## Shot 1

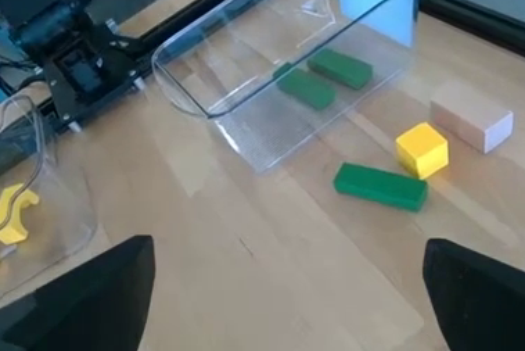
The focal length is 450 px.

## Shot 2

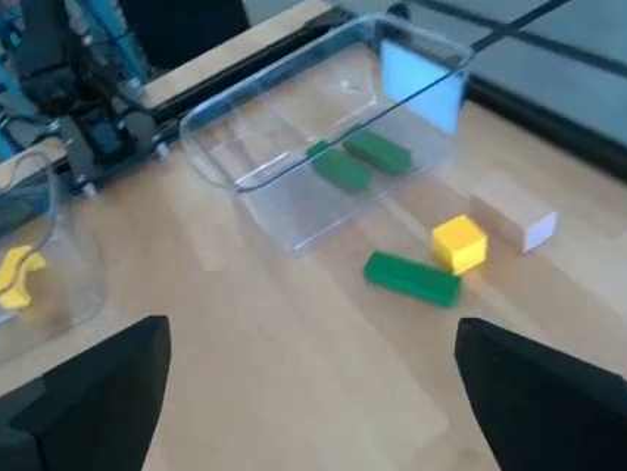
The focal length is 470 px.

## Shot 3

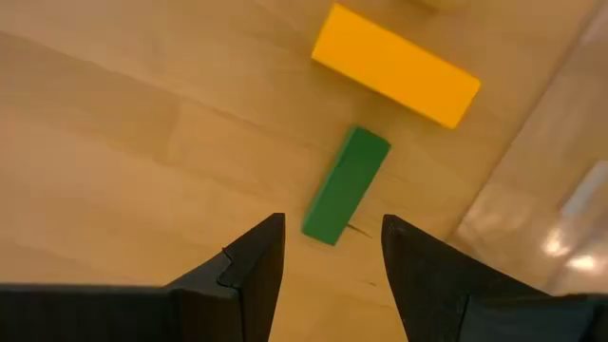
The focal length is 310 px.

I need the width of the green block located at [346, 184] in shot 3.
About 2.7 cm.

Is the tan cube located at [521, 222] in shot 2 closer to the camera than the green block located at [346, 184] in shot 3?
No.

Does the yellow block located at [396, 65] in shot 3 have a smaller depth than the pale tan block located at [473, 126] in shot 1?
Yes.

